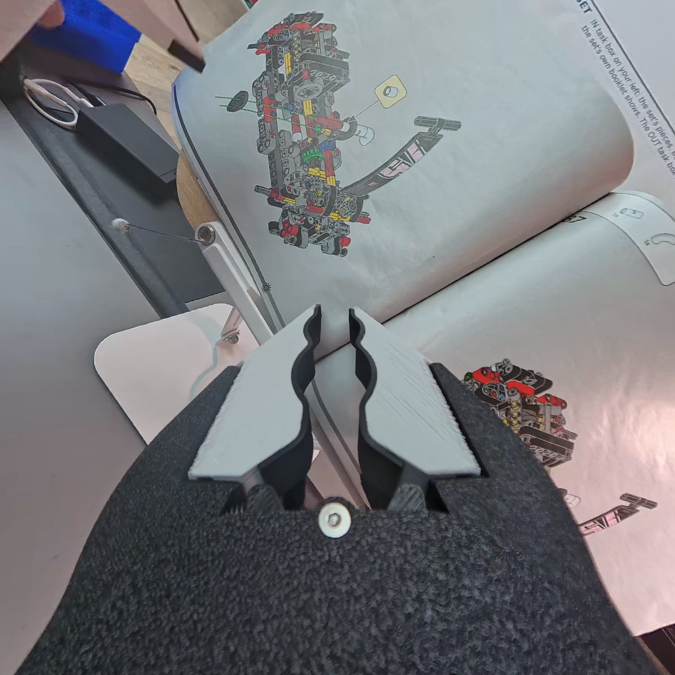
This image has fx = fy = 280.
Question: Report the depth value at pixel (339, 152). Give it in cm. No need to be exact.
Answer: 16 cm

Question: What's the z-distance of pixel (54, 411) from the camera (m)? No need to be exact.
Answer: 0.21 m

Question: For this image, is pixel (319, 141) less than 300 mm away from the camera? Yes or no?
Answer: yes

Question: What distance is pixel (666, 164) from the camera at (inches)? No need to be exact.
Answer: 6 in

